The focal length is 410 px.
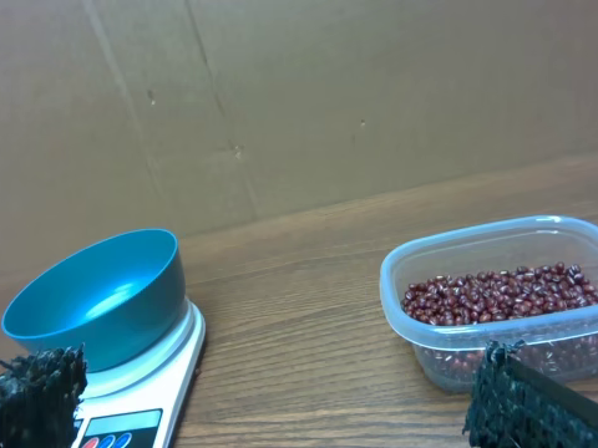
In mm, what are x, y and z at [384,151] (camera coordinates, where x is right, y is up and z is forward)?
(123, 106, 591)

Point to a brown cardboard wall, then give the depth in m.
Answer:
(322, 101), 0.570 m

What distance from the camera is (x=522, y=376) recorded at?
0.266 feet

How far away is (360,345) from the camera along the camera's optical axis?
1.159 ft

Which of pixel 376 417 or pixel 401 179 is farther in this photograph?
pixel 401 179

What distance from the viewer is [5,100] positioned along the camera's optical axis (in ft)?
1.978

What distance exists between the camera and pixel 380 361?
33.2 centimetres

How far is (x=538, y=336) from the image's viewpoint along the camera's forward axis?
23.3cm

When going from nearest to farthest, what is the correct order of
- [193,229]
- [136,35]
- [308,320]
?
[308,320] < [136,35] < [193,229]

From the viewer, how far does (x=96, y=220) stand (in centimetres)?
68.1

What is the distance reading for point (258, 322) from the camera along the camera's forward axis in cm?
41.8

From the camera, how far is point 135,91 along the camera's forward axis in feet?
1.918

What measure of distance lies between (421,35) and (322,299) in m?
0.363

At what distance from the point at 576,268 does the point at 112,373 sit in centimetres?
38.0

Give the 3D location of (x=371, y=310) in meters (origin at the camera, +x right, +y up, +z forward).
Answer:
(0.069, -0.082, 0.389)

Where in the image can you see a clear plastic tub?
[516,269]

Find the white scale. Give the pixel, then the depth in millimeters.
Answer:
(136, 405), 325 millimeters

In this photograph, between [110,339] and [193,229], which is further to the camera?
[193,229]

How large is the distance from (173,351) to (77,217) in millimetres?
437

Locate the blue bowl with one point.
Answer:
(96, 303)

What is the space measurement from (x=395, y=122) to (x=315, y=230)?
0.189 metres
